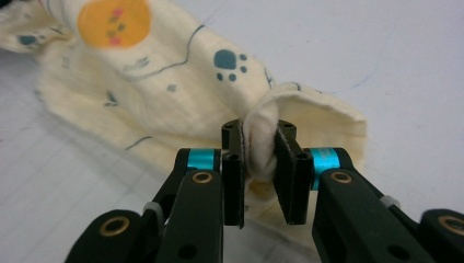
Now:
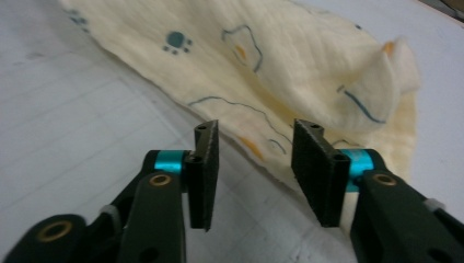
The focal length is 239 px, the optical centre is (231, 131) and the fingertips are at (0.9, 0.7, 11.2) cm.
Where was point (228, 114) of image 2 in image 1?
[164, 153]
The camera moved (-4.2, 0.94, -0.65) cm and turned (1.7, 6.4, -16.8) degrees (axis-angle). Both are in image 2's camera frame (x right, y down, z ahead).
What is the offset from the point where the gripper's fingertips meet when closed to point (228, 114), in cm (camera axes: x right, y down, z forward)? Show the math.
Match in image 1: (164, 153)
Lens distortion: small
With the camera's turn undone = (164, 153) rotated by (-1.7, -6.4, 16.8) degrees = (130, 136)
Shift in x = 130 - 228 = -98 px
Pixels from centre = 130 - 231 = -101 px
Depth = (focal length * move right - pixels from centre * move ahead) / shift = (239 * (-4.2) - (-101) * (-0.65)) / (-98) = (-1003.8 - 65.65) / (-98) = -1069.45 / (-98) = 10.9 cm
Right of the camera = (x - centre x) * depth / focal length = (228 - 231) * 10.9 / 239 = -0.1 cm
Down from the camera = (y - centre y) * depth / focal length = (114 - 131) * 10.9 / 239 = -0.8 cm
Offset = (right, down, depth) - fingertips = (-0.1, -0.8, 10.9) - (0.9, 0.7, 11.2) = (-1.0, -1.5, -0.3) cm
Between the fingers? maybe
